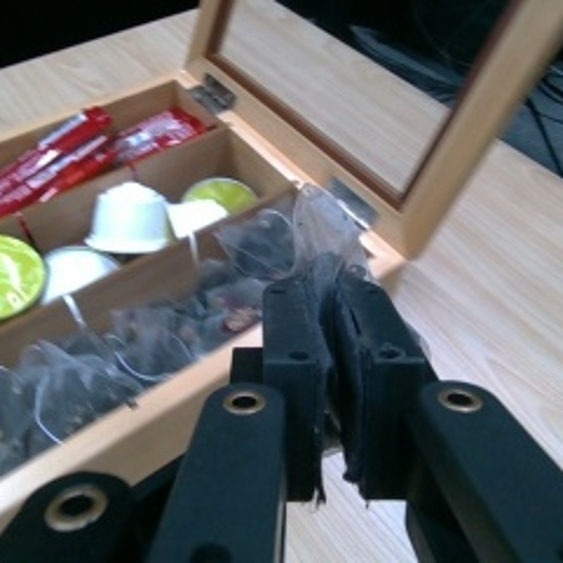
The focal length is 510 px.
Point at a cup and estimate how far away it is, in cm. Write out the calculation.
Position in the image: (130, 228)
Edge pixels: (95, 218), (165, 218)
Apparent span = 165 - 95 = 70 px
Actual span ~ 3.9 cm
Depth = focal length * actual span / apparent span = 510 * 3.9 / 70 = 28.4 cm
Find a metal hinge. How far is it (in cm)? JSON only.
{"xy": [212, 95], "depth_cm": 34.8}
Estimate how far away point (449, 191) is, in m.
0.245
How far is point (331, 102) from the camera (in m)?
0.305
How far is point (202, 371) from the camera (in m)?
0.220
